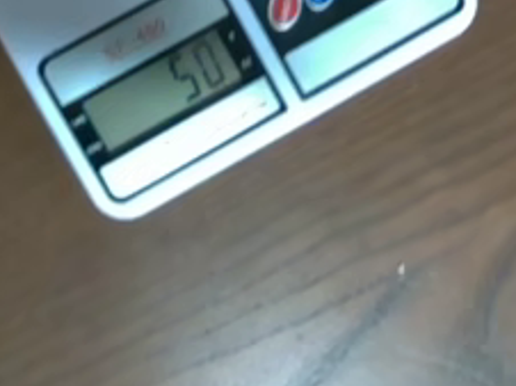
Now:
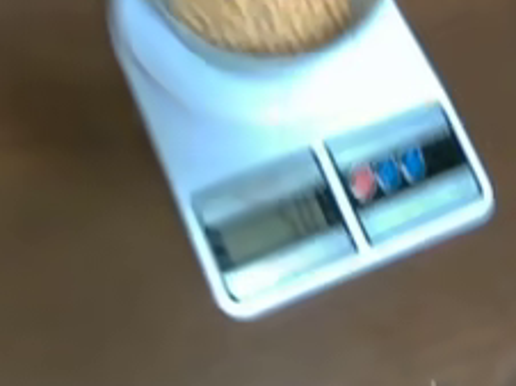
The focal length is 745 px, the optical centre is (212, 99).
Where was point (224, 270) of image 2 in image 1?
[100, 163]
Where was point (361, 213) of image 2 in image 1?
[289, 54]
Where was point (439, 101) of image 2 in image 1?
out of view
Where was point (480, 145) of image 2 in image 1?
out of view
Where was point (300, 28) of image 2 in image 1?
out of view
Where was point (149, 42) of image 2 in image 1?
out of view
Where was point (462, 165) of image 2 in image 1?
out of view
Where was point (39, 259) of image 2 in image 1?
out of view
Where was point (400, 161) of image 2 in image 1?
out of view
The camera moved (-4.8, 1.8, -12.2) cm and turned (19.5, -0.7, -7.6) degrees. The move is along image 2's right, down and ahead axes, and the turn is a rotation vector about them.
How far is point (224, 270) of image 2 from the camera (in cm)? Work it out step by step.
Match in image 1: (100, 163)
Lens distortion: small
With the camera's turn undone = (100, 163) rotated by (-19.5, 0.7, 7.6) degrees = (74, 419)
Parallax in x = 74 - 224 = -150 px
Pixels from centre = 74 - 212 = -138 px
Depth = (focal length * move right - pixels from centre * move ahead) / parallax = (745 * (-4.8) - (-138) * (-12.2)) / (-150) = (-3576 - 1683.6) / (-150) = -5259.6 / (-150) = 35.1 cm
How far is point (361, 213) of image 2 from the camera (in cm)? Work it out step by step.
Match in image 1: (289, 54)
Lens distortion: small
With the camera's turn undone = (289, 54) rotated by (-19.5, 0.7, 7.6) degrees = (290, 325)
Parallax in y = 325 - 213 = 112 px
Pixels from centre = 325 - 99 = 226 px
Depth = (focal length * move down - pixels from centre * move ahead) / parallax = (745 * 1.8 - 226 * (-12.2)) / 112 = (1341 - (-2757.2)) / 112 = 4098.2 / 112 = 36.6 cm
